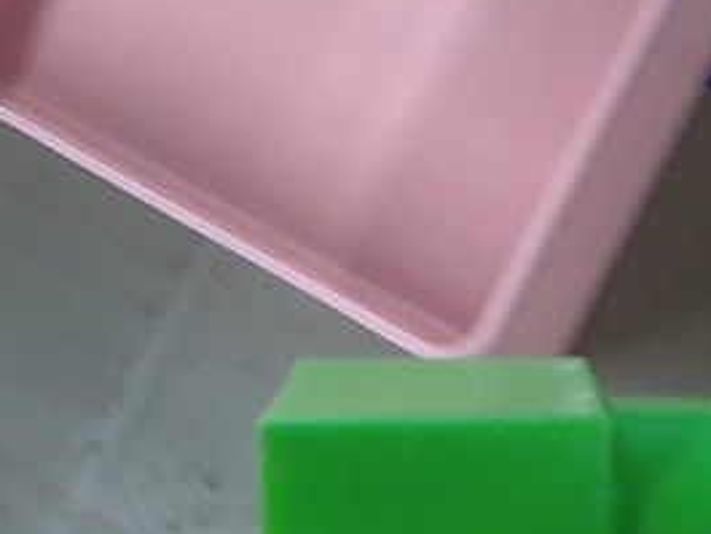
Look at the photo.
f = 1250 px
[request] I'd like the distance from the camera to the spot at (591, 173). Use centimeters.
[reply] It's about 35.3 cm away.
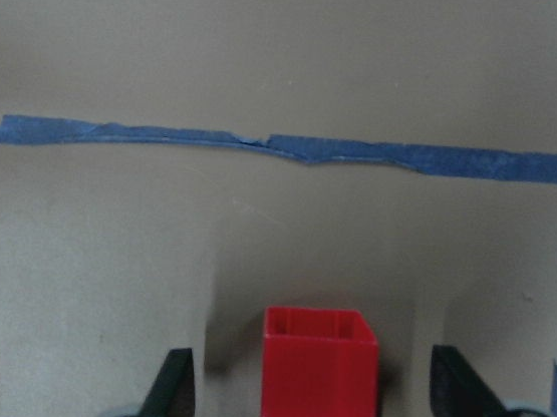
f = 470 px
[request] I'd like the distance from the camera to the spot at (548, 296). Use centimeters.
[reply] It's about 15.9 cm away.
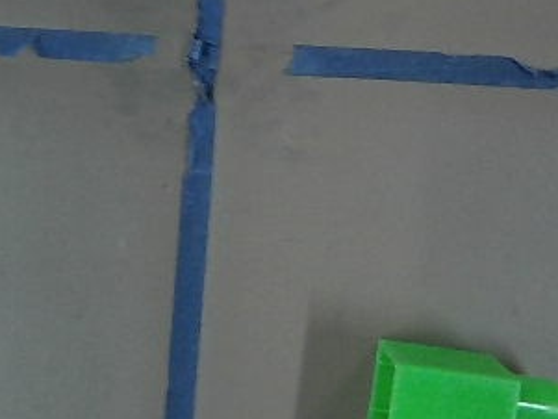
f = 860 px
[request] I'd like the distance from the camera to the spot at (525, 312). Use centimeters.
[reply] It's about 29.9 cm away.
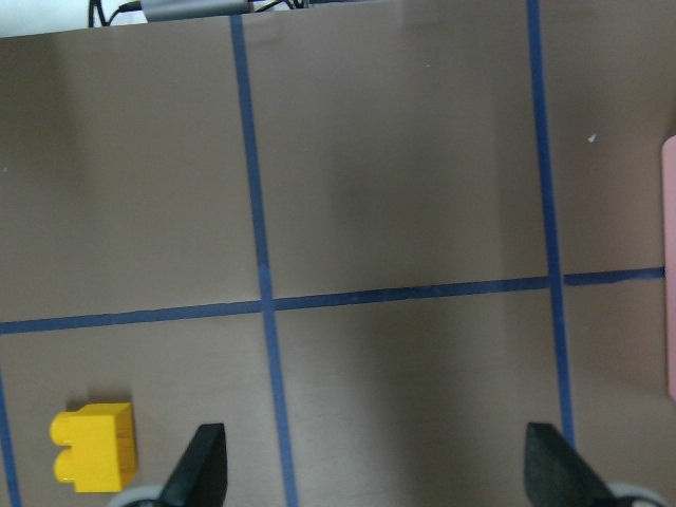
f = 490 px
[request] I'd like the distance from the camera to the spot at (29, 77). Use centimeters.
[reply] It's about 40.4 cm away.
